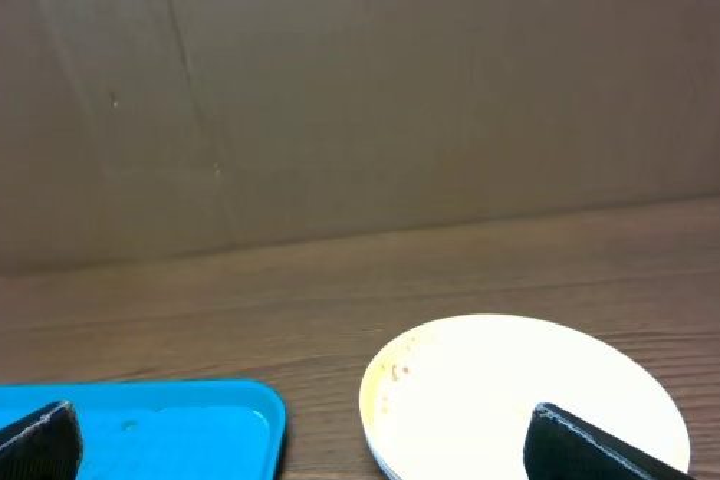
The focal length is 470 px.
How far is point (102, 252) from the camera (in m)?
0.68
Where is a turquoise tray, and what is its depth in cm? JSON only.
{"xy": [181, 437], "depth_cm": 34.8}
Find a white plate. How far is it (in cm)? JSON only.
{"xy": [463, 374], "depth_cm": 34.4}
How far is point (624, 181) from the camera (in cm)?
58.3
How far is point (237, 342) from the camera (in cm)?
45.5
